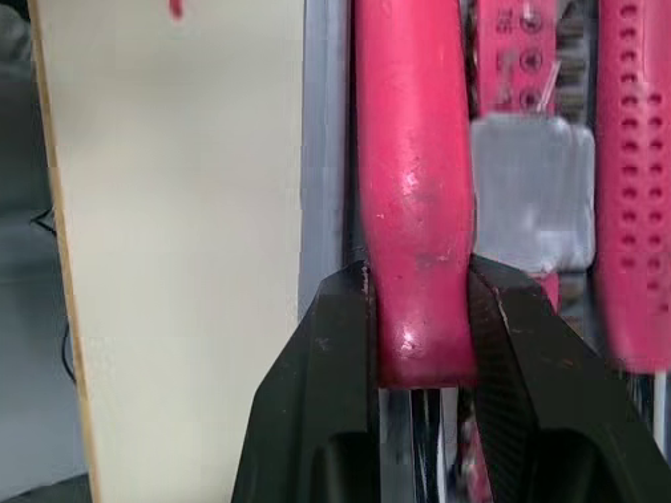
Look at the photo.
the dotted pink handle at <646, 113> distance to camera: 10cm
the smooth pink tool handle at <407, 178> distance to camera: 9cm
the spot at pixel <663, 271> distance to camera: 10cm
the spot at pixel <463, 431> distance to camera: 11cm
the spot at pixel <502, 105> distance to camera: 10cm
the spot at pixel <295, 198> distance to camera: 13cm
